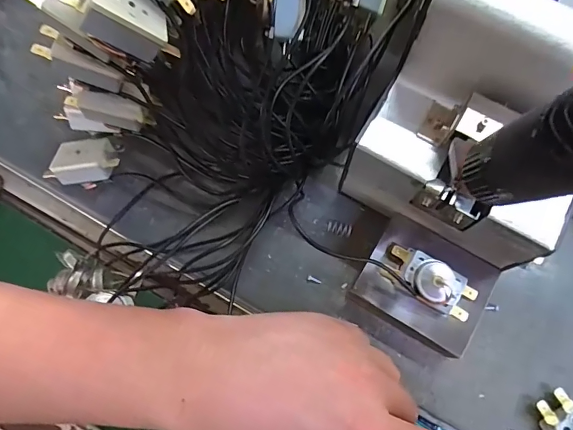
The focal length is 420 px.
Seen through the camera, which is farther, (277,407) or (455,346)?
(455,346)

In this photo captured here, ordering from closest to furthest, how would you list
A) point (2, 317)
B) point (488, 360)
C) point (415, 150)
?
point (2, 317)
point (415, 150)
point (488, 360)

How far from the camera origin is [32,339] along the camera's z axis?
7.18 inches

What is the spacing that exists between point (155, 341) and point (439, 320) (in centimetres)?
18.1

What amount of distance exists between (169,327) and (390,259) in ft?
0.517

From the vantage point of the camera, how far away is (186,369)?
18.8cm

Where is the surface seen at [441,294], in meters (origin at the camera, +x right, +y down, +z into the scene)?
(0.097, 0.050, 0.265)

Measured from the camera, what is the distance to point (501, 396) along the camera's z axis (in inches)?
11.11

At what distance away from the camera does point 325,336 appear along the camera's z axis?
21.5cm

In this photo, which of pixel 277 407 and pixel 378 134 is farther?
pixel 378 134

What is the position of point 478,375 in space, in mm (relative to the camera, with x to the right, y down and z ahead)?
(130, 109, 287)

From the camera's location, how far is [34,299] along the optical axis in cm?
18.5

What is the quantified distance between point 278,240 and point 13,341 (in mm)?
179

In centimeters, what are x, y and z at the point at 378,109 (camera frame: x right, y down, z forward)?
(5.6, -6.4, 26.0)

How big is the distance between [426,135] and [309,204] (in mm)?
106

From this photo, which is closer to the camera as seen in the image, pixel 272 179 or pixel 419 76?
pixel 419 76

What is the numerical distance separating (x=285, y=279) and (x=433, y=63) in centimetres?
17.4

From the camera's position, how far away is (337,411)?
19.4 centimetres

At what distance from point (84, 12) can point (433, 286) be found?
0.240 m

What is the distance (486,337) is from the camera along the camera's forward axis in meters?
0.289

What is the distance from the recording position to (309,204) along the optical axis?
0.326 metres

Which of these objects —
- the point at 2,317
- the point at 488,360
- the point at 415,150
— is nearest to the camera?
the point at 2,317

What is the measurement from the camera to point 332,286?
308 millimetres
